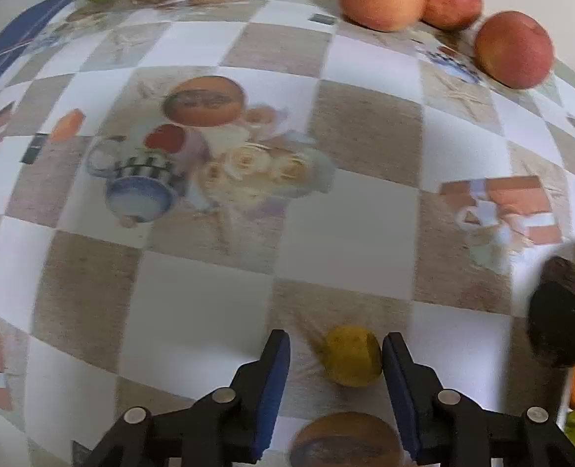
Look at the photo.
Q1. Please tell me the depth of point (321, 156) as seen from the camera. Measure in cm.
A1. 15.4 cm or so.

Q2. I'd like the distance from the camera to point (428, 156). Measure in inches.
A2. 6.1 in from the camera.

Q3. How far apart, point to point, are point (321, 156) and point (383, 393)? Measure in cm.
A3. approx 12.0 cm

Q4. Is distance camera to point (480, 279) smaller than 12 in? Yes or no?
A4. Yes.

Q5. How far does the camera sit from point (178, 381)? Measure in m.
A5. Estimated at 0.115 m.

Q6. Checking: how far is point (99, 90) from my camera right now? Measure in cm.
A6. Roughly 17.0 cm from the viewpoint.

